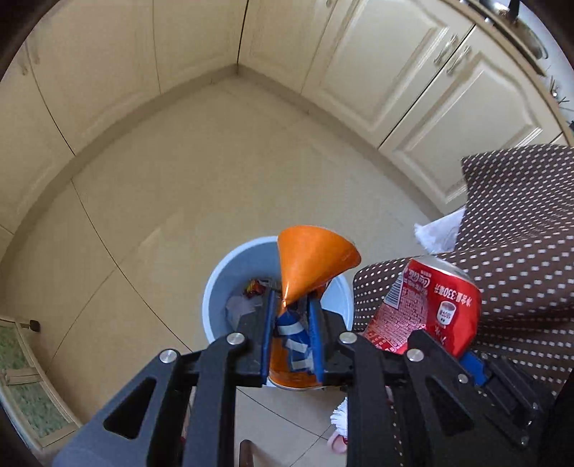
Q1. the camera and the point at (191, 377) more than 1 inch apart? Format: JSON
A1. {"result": true}

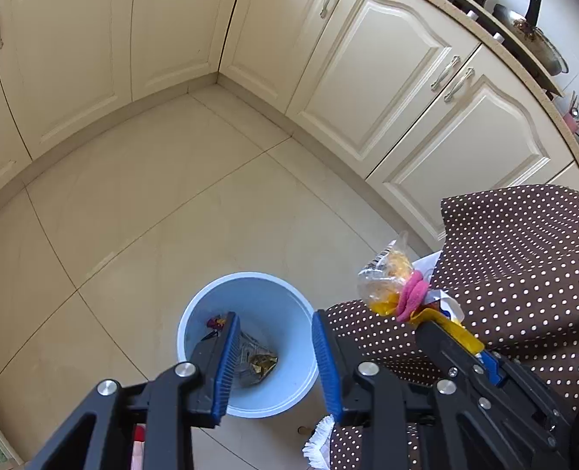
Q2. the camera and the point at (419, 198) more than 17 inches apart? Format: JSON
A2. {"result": true}

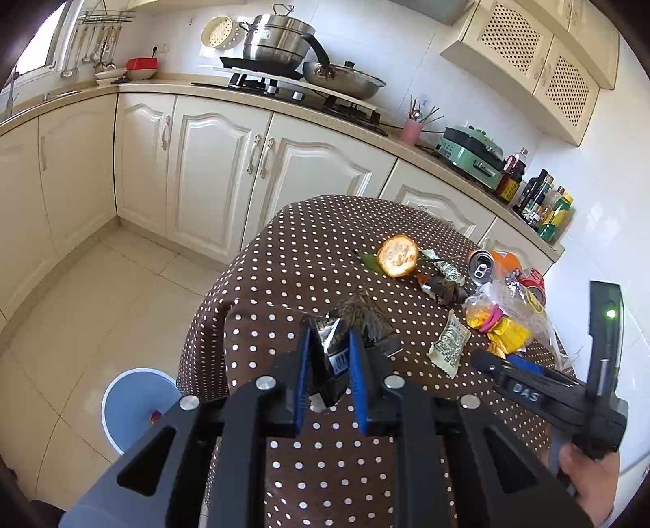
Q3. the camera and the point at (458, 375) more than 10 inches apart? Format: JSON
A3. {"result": false}

